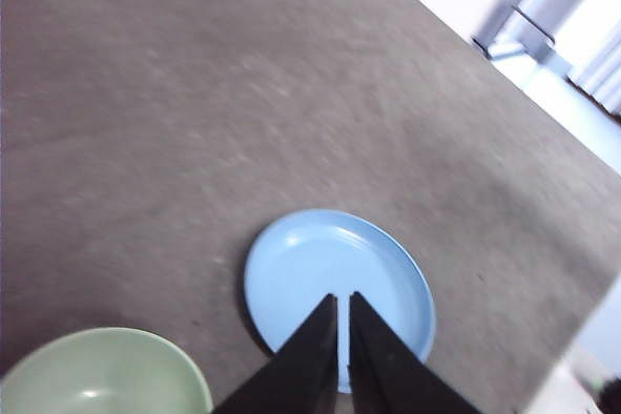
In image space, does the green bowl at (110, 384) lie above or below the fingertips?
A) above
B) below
B) below
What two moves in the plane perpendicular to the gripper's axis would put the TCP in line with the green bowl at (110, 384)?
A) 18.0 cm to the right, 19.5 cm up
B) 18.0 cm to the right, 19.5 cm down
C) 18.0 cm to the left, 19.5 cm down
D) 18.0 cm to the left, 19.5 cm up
C) 18.0 cm to the left, 19.5 cm down
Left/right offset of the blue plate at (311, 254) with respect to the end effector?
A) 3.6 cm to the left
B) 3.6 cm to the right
A) 3.6 cm to the left
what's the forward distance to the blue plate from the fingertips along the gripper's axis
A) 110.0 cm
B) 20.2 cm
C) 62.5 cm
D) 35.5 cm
D) 35.5 cm
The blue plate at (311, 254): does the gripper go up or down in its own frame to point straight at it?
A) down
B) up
A) down
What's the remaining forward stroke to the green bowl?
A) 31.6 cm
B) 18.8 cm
B) 18.8 cm
